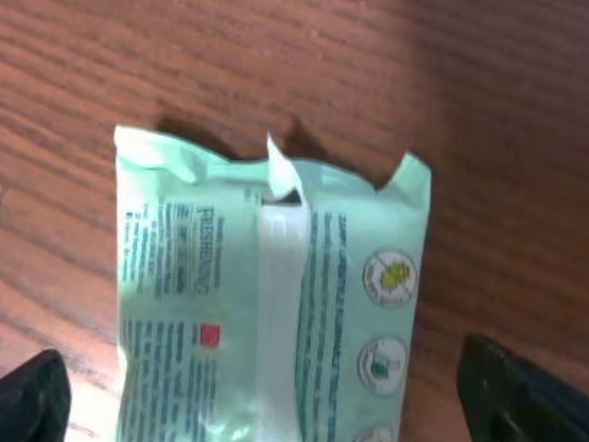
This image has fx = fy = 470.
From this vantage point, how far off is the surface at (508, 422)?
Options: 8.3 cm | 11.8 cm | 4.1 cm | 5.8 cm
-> 8.3 cm
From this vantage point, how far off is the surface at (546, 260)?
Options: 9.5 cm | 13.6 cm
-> 13.6 cm
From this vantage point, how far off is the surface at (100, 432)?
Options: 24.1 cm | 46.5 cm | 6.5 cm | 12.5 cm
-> 12.5 cm
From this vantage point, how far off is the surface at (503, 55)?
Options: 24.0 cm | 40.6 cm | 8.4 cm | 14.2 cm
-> 14.2 cm
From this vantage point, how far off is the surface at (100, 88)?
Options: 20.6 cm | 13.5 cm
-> 13.5 cm
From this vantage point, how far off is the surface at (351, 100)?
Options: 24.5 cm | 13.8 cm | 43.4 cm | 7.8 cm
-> 13.8 cm
